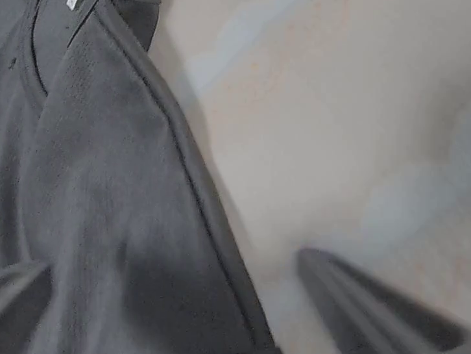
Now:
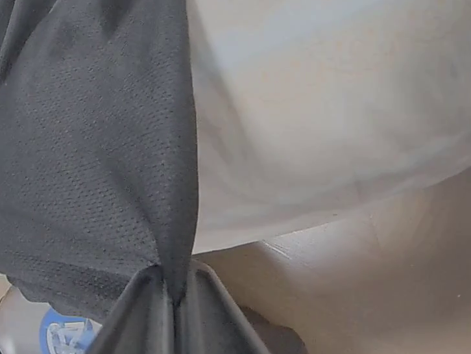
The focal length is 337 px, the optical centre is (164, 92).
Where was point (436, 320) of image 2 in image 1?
out of view
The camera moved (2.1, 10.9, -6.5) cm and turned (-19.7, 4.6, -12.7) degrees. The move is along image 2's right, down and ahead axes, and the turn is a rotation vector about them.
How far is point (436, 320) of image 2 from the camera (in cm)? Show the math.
In image 1: out of view, so can't triangulate
Depth by eye ≈ 34.5 cm
